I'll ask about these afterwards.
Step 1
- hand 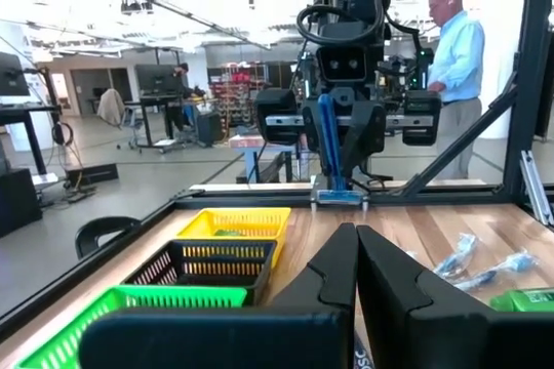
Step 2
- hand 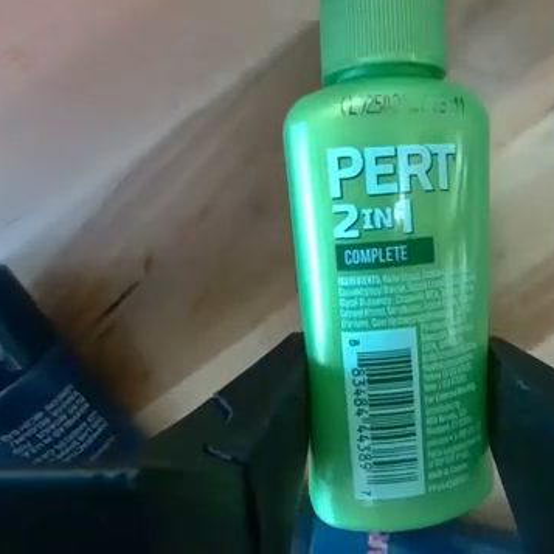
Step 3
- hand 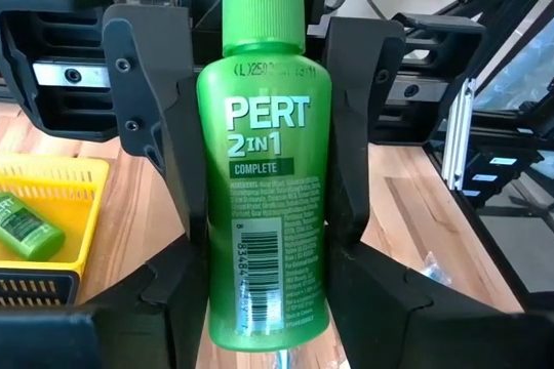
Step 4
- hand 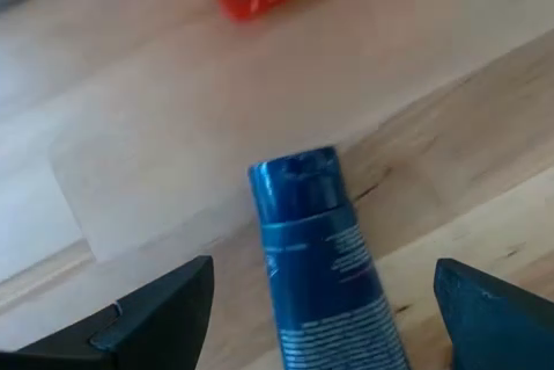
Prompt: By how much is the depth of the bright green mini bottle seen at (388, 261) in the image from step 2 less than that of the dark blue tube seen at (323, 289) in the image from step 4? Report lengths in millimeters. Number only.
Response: 34

